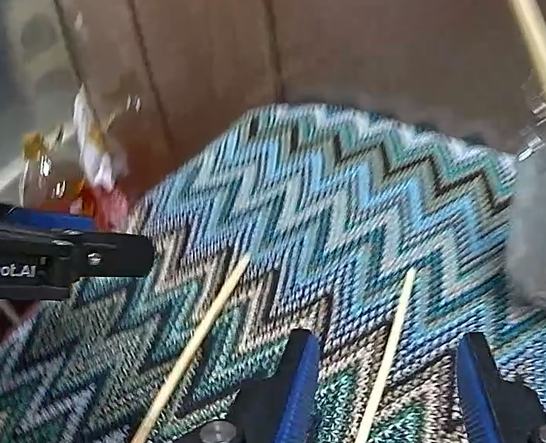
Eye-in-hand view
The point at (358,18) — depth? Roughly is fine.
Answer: ~39 centimeters
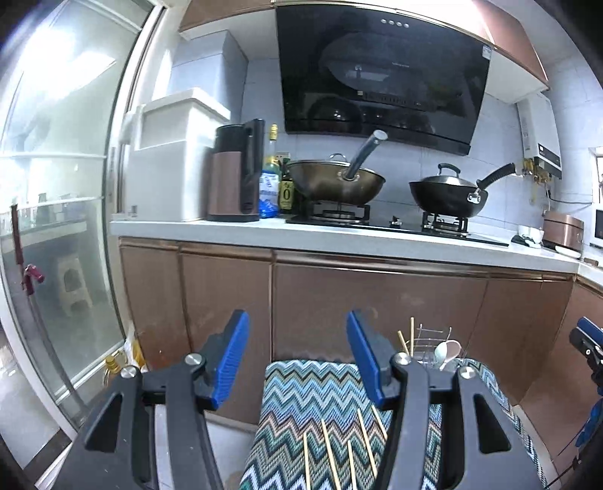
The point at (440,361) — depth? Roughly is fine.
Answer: ~36 centimeters
